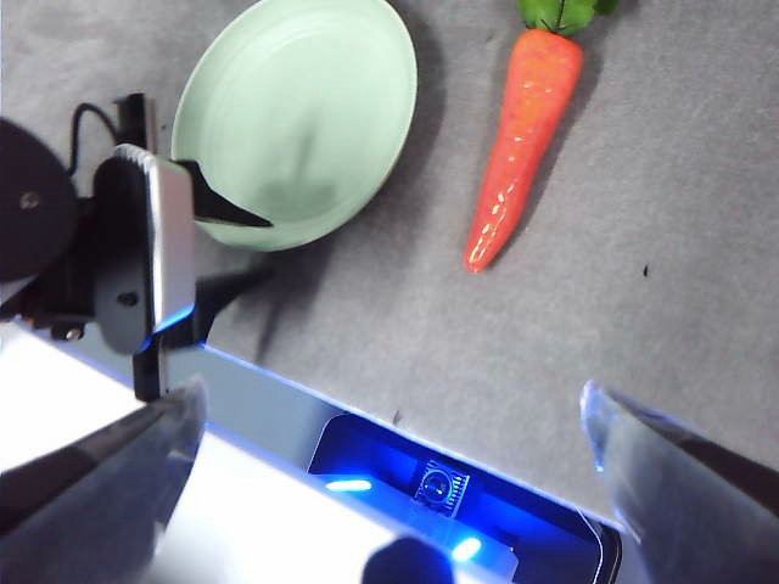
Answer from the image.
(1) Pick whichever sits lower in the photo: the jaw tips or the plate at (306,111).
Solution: The jaw tips are lower in the photo.
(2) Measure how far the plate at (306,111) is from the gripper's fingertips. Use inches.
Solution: About 12.9 inches straight-line.
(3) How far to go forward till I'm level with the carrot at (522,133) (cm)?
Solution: 20.1 centimeters more.
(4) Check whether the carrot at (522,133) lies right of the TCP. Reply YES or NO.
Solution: YES.
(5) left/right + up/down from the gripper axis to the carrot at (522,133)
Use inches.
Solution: Move 2.7 inches to the right and 1.7 inches up.
